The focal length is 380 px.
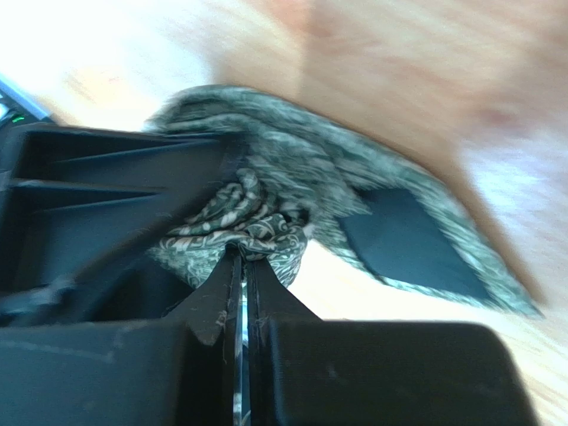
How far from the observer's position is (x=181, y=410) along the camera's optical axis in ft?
0.12

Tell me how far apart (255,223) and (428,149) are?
5.9 cm

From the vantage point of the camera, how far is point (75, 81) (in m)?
0.24

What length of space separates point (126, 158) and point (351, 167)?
78 millimetres

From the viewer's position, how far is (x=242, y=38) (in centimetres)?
10.8

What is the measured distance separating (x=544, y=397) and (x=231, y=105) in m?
0.16

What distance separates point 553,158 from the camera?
7.9 centimetres

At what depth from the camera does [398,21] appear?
0.250ft

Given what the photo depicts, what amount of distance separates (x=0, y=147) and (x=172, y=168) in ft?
1.51

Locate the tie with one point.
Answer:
(293, 168)

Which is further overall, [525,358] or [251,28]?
[525,358]

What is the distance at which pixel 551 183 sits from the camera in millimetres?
83

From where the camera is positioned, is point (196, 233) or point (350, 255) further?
point (350, 255)

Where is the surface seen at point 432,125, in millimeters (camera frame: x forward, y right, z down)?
(90, 34, -20)

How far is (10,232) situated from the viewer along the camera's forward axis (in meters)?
0.11

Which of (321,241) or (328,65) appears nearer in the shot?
(328,65)

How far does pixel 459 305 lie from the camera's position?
14.5cm

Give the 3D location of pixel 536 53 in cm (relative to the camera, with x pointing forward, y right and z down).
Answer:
(6.6, 4.1, -2.6)
